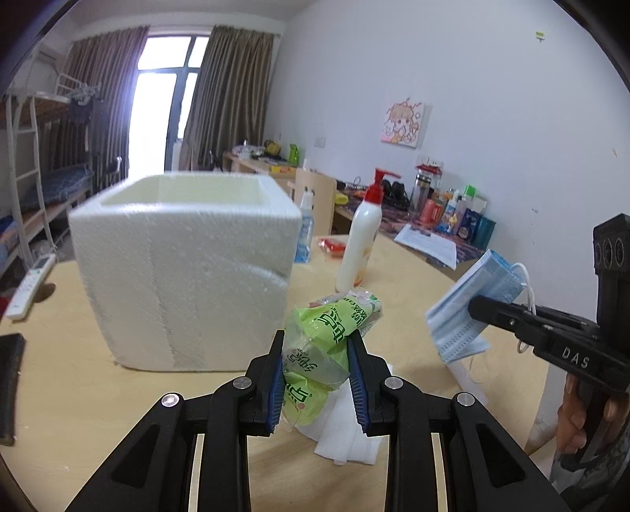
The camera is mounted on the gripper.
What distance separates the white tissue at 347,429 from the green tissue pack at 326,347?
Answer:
137 mm
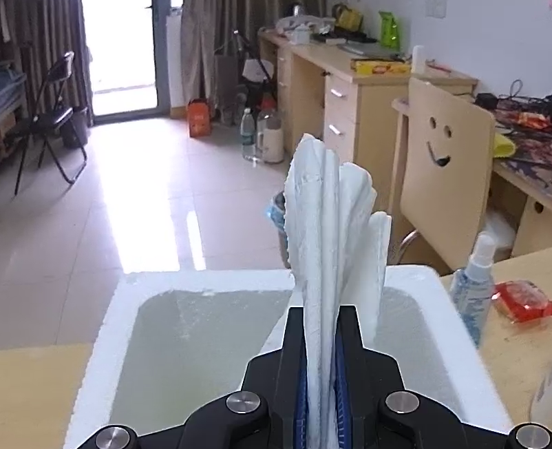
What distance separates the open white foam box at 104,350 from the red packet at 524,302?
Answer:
397 mm
